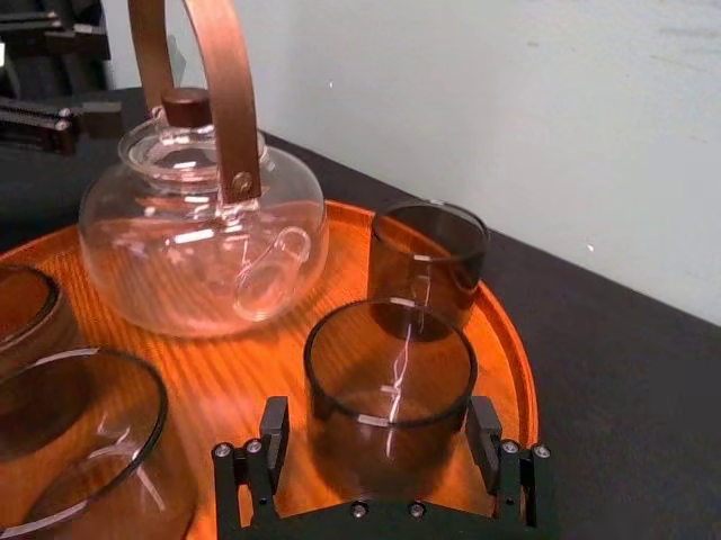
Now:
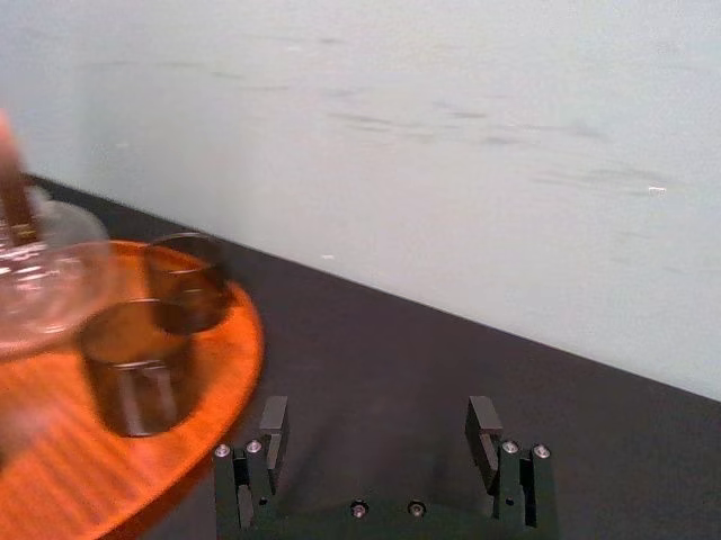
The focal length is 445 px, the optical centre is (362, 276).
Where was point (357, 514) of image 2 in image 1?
on the gripper
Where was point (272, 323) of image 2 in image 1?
[525, 339]
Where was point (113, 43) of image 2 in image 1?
out of view
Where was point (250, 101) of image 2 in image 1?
[519, 17]
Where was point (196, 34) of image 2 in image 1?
out of view
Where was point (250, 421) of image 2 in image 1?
hidden
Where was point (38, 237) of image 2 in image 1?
[255, 192]
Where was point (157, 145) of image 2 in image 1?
[373, 85]
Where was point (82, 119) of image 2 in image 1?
[292, 57]
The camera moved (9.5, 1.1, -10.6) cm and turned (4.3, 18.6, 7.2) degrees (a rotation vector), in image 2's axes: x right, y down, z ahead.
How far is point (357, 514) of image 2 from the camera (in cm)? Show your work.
Same point in image 1: it moves with the camera, so can't triangulate
Depth ~ 12.2 cm
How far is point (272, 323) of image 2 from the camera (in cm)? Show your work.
Same point in image 1: (525, 339)
Lens distortion: small
With the camera's turn undone = (525, 339) rotated by (-4.3, -18.6, -7.2) degrees = (383, 357)
Parallax in x = 383 - 272 = 111 px
Pixels from centre = 383 - 362 = 21 px
Depth = (focal length * move right - pixels from centre * move ahead) / parallax = (445 * 9.5 - 21 * (-10.6)) / 111 = (4227.5 - (-222.6)) / 111 = 4450.1 / 111 = 40.1 cm
